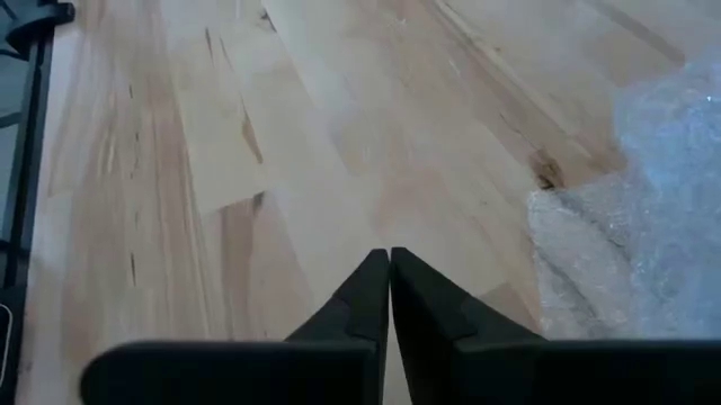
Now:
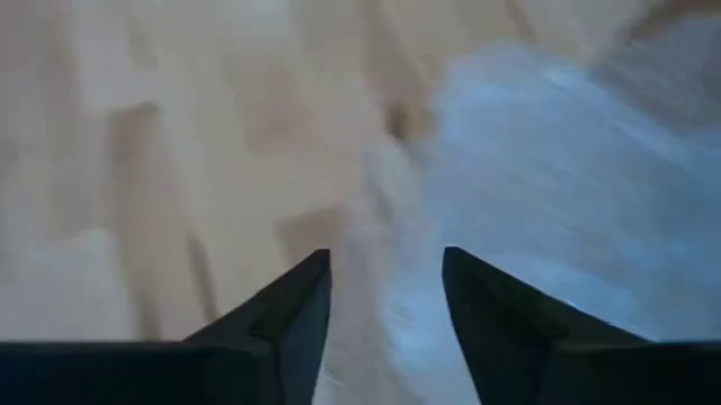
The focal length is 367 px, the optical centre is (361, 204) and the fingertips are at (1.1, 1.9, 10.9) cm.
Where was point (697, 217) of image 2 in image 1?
out of view
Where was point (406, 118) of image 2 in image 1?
[554, 167]
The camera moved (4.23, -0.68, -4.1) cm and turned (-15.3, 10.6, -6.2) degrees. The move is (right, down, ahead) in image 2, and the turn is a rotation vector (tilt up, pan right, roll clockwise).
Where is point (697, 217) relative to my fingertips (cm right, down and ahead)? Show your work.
In image 1: out of view, so can't triangulate
Depth by eye ~ 23.6 cm
Right of the camera ~ 21.9 cm
Down from the camera ~ 0.9 cm
From the fingertips = (right, down, depth) - fingertips = (21.9, 0.9, 23.6) - (1.1, 1.9, 10.9) = (20.8, -1.0, 12.7) cm
Between the fingers? no
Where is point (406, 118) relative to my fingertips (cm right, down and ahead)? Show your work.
In image 1: (554, 167)
Lens distortion: small
Without the rotation = (554, 167) rotated by (15.3, -10.6, 6.2) degrees = (490, 87)
Disparity in x = 490 - 406 = 84 px
Pixels from centre = 490 - 361 = 129 px
Depth = (focal length * move right - pixels from centre * move ahead) / disparity = (367 * 4.23 - 129 * (-4.1)) / 84 = (1552.41 - (-528.9)) / 84 = 2081.31 / 84 = 24.8 cm
Right of the camera = (x - centre x) * depth / focal length = (406 - 361) * 24.8 / 367 = 3.0 cm
Down from the camera = (y - centre y) * depth / focal length = (118 - 204) * 24.8 / 367 = -5.8 cm
From the fingertips = (right, down, depth) - fingertips = (3.0, -5.8, 24.8) - (1.1, 1.9, 10.9) = (1.9, -7.7, 13.9) cm
Between the fingers? no
